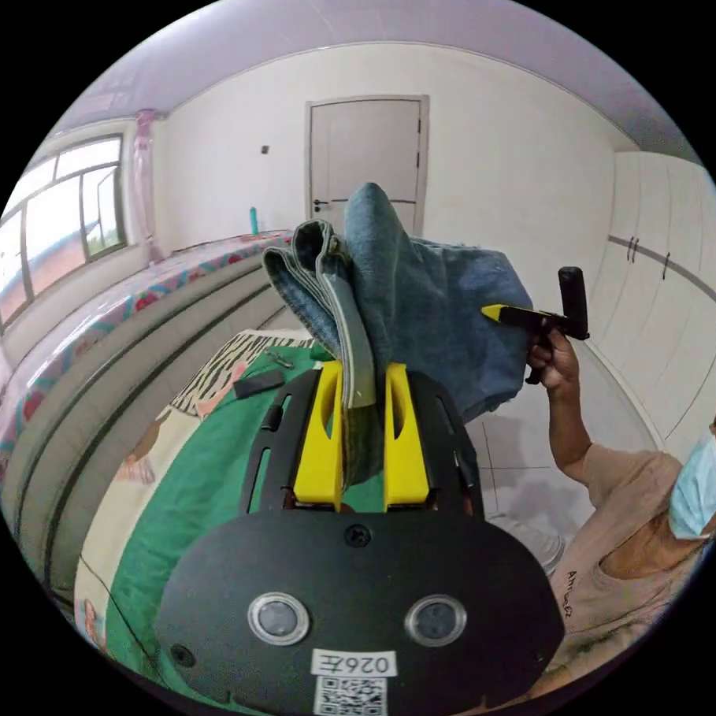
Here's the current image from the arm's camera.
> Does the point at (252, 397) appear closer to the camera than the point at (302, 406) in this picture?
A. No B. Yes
A
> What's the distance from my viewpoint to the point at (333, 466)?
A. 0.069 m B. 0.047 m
A
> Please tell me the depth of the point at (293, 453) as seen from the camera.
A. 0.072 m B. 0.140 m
A
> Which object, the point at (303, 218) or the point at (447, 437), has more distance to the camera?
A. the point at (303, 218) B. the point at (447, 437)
A
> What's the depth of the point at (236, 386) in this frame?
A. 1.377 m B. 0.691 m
B
